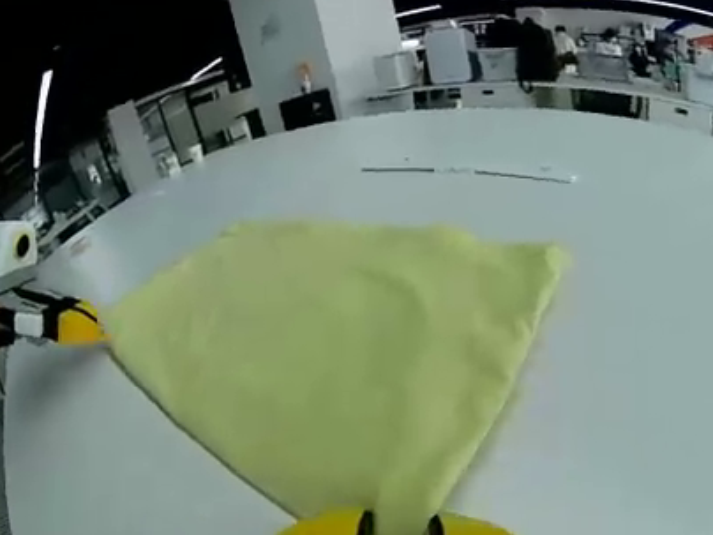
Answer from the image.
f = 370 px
Guess how far the strip at 468,170 is from the lens. Roughly is fine. roughly 44 centimetres
I'd like the distance from the camera to point 456,253. Roughly is fine. roughly 26 centimetres
How far from the camera would you say point 517,414 is? Roughly is fine. roughly 14 centimetres
What is the depth value of the cloth at 345,346? Roughly is fine. roughly 20 centimetres
Tell me how far into the scene point 592,458 sits, measured from the camera. Roughly is fine. roughly 11 centimetres
Between the strip at 468,170 and the cloth at 345,346, what's the distance? Roughly is fine. roughly 32 centimetres
